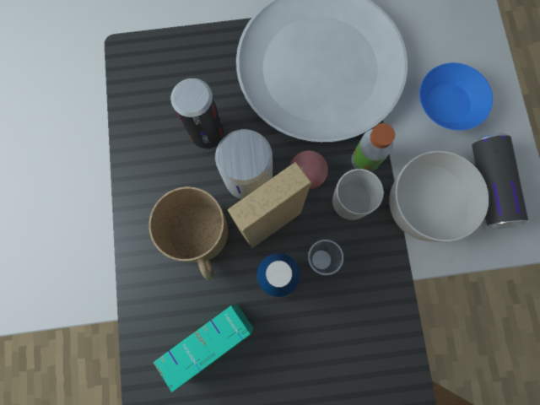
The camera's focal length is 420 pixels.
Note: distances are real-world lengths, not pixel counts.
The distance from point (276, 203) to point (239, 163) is 119 mm.
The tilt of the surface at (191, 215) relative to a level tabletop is 0°.
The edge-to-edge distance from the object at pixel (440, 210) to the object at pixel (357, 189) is 20 mm.
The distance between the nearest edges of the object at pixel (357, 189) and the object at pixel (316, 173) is 19 mm.
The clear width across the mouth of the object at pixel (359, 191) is 61 mm.
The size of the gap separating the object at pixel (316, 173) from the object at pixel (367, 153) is 44 mm.
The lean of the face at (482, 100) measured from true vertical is 40°.
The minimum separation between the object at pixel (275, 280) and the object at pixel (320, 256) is 18 mm.
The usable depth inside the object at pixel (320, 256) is 53 mm.
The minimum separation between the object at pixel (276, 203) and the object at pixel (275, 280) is 29 mm.
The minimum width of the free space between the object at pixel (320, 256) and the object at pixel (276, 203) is 50 mm.
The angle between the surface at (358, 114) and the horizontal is 21°.
